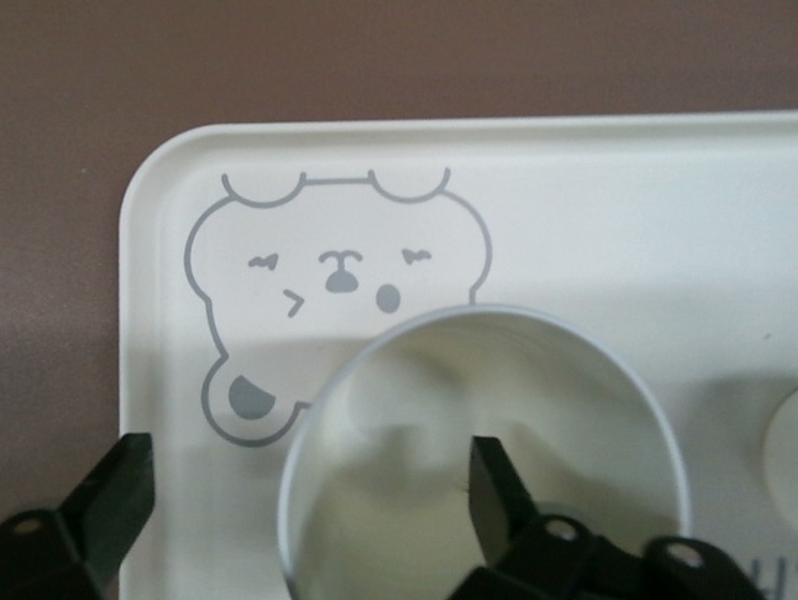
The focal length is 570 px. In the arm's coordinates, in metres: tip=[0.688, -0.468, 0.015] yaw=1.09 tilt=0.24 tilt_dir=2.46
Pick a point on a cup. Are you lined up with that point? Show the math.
Cup: at (374, 518)
Where the gripper would land: (309, 466)
Offset right in the image ~ 0.020 m
Offset up in the image ~ -0.019 m
Image right, in the arm's axes = (cos(yaw), sin(yaw)) = (cos(1.09), sin(1.09)) = (0.462, 0.887)
Image up, in the arm's axes = (-sin(yaw), cos(yaw)) = (-0.887, 0.462)
Move = offset right * image right + offset up * image up = 0.020 * (0.462, 0.887) + (-0.019) * (-0.887, 0.462) = (0.026, 0.009) m
Target = tip + move = (0.688, -0.468) + (0.026, 0.009) = (0.714, -0.459) m
Length of the move = sqrt(0.026**2 + 0.009**2) = 0.028 m
Lined up (within 0.02 m)? 0.028 >= 0.02, so no
